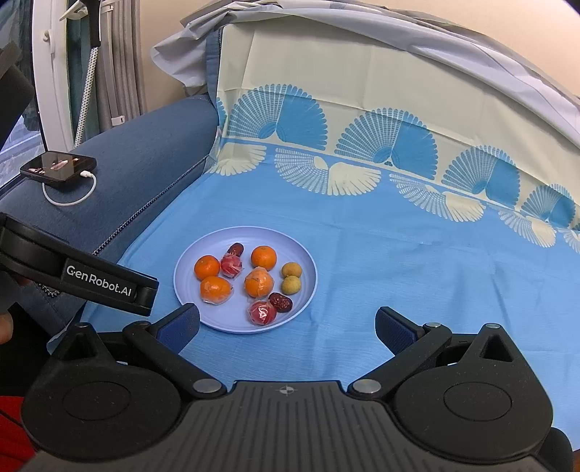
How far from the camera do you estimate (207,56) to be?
615mm

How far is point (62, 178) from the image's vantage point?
0.894 ft

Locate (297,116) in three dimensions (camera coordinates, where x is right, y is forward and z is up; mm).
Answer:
(23, 646, 327)

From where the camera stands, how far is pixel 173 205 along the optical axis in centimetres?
49.9

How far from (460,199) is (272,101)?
0.559 m

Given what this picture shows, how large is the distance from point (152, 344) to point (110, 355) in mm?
15

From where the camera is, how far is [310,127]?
655 mm

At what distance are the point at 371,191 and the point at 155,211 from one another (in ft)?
1.544

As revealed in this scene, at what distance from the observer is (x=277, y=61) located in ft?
1.931

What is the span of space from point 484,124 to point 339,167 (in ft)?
1.436

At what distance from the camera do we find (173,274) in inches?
15.05

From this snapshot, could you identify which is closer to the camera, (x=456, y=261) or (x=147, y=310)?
(x=147, y=310)

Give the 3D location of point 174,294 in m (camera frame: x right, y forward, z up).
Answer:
(-0.160, 0.353, -0.071)

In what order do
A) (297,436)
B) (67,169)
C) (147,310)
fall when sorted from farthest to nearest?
(67,169) > (147,310) > (297,436)

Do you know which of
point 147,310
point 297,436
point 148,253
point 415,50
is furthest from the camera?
point 415,50

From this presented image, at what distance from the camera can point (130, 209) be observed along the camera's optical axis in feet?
1.345

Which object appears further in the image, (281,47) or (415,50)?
(281,47)

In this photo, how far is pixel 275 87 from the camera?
61.8cm

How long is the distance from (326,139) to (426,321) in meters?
0.508

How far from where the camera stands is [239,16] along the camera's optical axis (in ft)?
1.750

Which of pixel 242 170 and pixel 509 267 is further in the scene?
pixel 242 170

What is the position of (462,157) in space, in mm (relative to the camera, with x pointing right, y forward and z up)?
(470, 596, 233)

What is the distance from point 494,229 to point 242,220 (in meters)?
0.591
